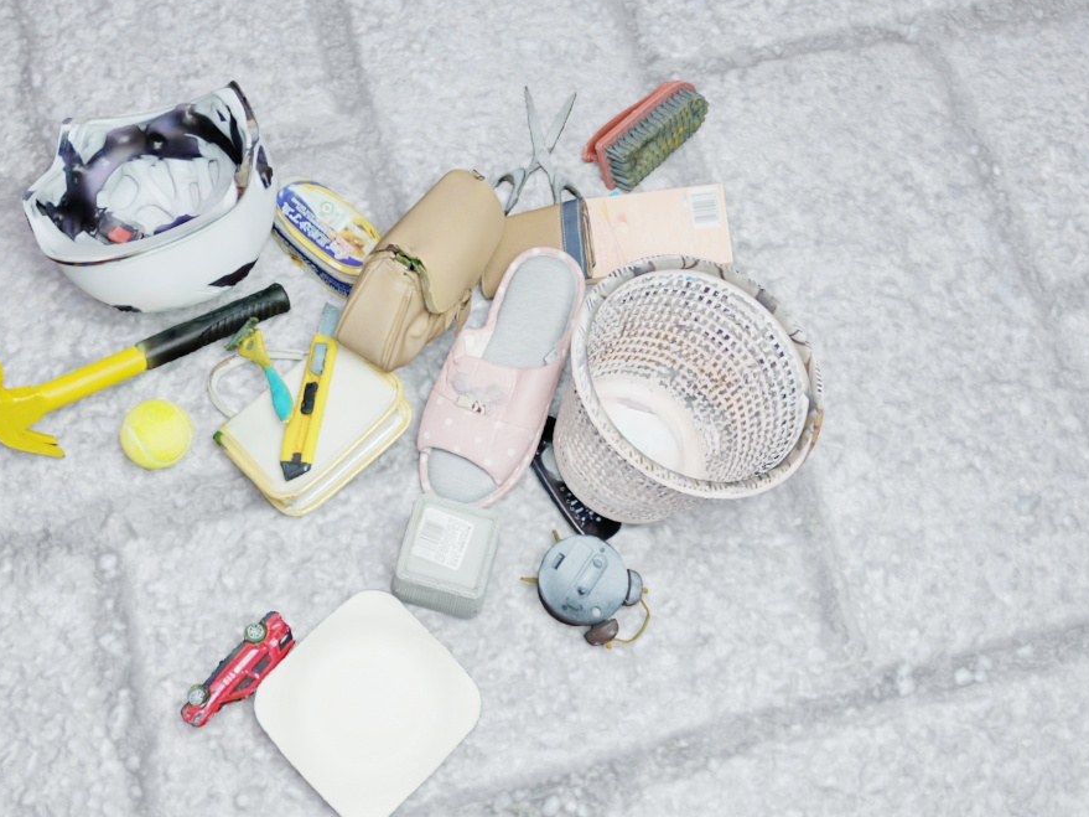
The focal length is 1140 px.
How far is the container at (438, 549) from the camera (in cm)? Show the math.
Edge pixels: (462, 503), (432, 610)
Real size parallel to the image plane ≈ 10.0 cm
Size in the image = sqrt((462 - 432)^2 + (610 - 503)^2) = 111 px
Distance from the camera = focal length * real size / size in the image = 1140 * 10.0 / 111 = 102.7 cm
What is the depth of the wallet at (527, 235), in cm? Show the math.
Edge pixels: (482, 275), (592, 253)
Real size parallel to the image plane ≈ 11.4 cm
Size in the image = sqrt((592 - 482)^2 + (275 - 253)^2) = 112 px
Distance from the camera = focal length * real size / size in the image = 1140 * 11.4 / 112 = 116.0 cm
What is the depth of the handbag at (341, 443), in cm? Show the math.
Edge pixels: (216, 430), (407, 430)
Real size parallel to the image plane ≈ 18.3 cm
Size in the image = 407 - 216 = 191 px
Distance from the camera = focal length * real size / size in the image = 1140 * 18.3 / 191 = 109.2 cm
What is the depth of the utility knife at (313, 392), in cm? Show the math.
Edge pixels: (330, 304), (291, 480)
Real size parallel to the image plane ≈ 16.8 cm
Size in the image = sqrt((330 - 291)^2 + (480 - 304)^2) = 180 px
Distance from the camera = focal length * real size / size in the image = 1140 * 16.8 / 180 = 106.4 cm
